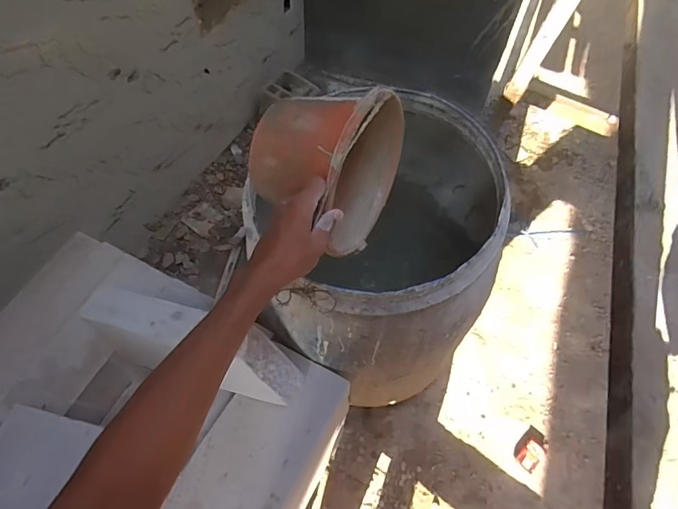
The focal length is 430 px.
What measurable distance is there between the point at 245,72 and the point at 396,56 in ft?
2.994

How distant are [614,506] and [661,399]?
12.7 centimetres

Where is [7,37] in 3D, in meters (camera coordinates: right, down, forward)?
(-0.863, -0.563, 1.123)

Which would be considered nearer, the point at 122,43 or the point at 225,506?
the point at 225,506

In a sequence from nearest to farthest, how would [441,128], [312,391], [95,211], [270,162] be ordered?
[270,162], [312,391], [441,128], [95,211]

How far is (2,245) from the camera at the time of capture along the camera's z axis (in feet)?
4.235

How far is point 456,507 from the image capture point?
4.518 feet

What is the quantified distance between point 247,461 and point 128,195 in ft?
3.917

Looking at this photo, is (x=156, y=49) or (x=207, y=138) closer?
(x=156, y=49)

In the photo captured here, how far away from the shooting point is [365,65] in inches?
101.98

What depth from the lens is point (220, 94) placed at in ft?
6.453

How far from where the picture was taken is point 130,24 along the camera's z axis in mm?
1411

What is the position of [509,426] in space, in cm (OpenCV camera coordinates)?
(57.8, 58.3, 146.8)

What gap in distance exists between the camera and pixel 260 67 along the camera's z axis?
2141 mm

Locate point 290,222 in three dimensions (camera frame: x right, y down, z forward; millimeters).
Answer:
(-55, -37, 496)

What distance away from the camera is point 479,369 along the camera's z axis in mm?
1597

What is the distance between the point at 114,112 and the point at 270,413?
3.860 ft

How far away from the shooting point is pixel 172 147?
1.812m

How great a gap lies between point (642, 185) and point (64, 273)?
51.36 inches

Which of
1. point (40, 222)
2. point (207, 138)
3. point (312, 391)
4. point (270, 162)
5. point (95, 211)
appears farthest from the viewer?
point (207, 138)

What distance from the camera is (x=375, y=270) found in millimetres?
1274

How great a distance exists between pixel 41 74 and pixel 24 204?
38.5 cm

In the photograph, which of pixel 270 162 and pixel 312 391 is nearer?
pixel 270 162
